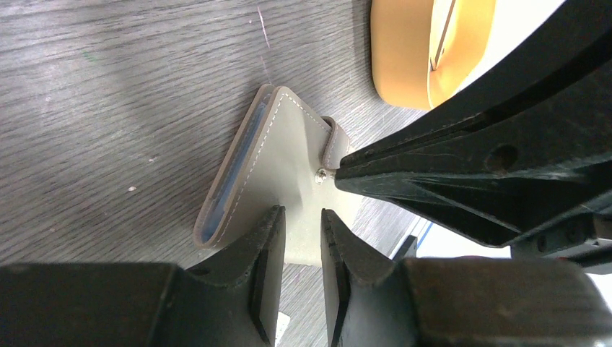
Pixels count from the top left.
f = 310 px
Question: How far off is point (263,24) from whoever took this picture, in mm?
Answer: 135 mm

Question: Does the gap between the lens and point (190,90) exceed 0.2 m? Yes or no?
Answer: No

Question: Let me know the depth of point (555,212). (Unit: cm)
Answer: 9.8 cm

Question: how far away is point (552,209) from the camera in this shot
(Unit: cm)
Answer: 9.9 cm

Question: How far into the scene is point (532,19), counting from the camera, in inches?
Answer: 15.6 in

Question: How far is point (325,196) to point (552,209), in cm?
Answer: 10.5 cm

